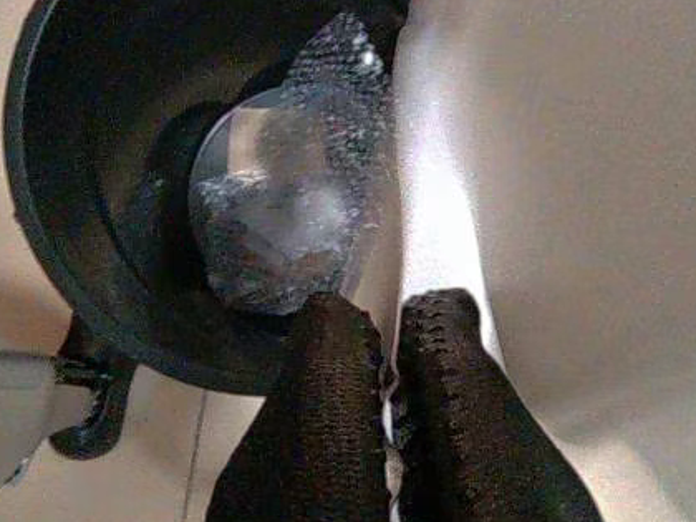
closer to viewer the spot at pixel x=564, y=507 vs the bin at x=100, y=93: the spot at pixel x=564, y=507
the spot at pixel x=103, y=259 z distance from camera: 349 mm
the spot at pixel x=322, y=68 distance to camera: 445 mm
distance camera to the spot at pixel x=337, y=145: 467 mm
the spot at pixel x=489, y=373 z-depth: 75 mm
